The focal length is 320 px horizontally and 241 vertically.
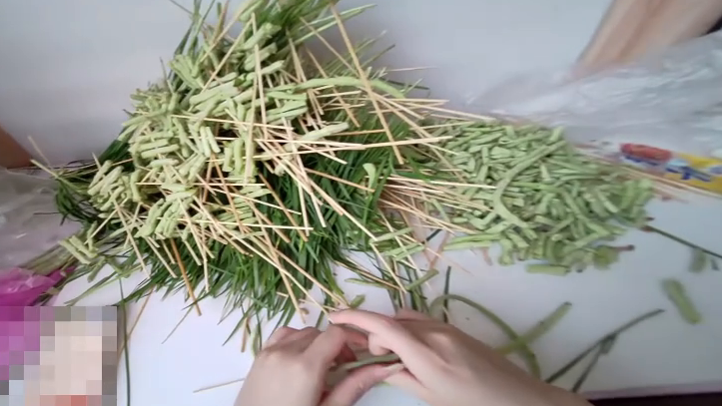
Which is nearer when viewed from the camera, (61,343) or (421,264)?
(61,343)

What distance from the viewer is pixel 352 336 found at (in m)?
0.247

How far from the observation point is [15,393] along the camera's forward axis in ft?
0.736

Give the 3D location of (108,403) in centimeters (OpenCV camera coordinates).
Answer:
(-22.7, 24.5, 23.6)

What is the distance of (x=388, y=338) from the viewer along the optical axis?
0.719 ft

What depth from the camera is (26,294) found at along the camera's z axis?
29.6 cm

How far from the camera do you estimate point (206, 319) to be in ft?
1.038

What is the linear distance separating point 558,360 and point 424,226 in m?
0.211

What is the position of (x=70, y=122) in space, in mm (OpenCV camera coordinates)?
(-772, -291, 700)

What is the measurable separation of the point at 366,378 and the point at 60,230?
506mm

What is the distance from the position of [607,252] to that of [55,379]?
0.600 m

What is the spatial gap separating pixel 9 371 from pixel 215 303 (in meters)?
0.206

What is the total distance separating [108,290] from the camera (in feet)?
1.047

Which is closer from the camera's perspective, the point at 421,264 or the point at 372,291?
the point at 372,291

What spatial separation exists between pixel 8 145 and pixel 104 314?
0.503 meters

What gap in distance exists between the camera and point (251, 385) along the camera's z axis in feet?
0.708

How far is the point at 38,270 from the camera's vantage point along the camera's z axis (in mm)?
328

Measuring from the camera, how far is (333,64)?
0.434 metres

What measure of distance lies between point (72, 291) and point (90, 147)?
0.616m

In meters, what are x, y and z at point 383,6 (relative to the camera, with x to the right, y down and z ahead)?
(0.032, -0.503, 0.657)
